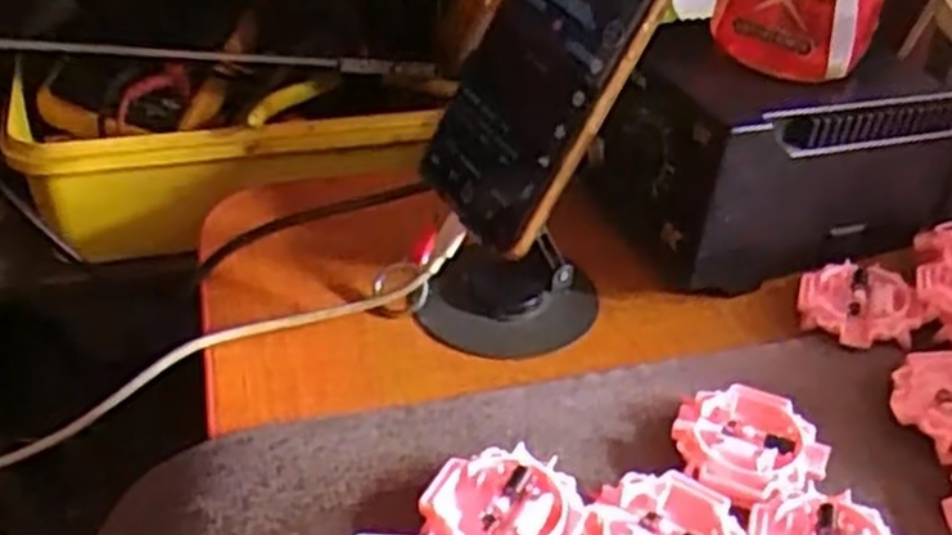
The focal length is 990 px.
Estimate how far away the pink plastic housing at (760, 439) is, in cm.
37.1
